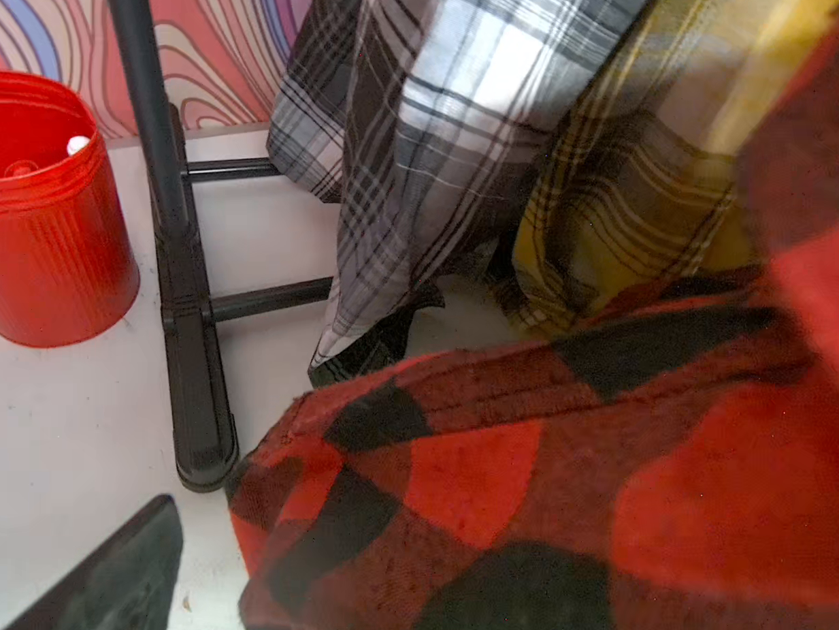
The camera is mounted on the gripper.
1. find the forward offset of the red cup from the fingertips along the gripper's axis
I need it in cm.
roughly 18.0cm
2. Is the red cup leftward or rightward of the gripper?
left
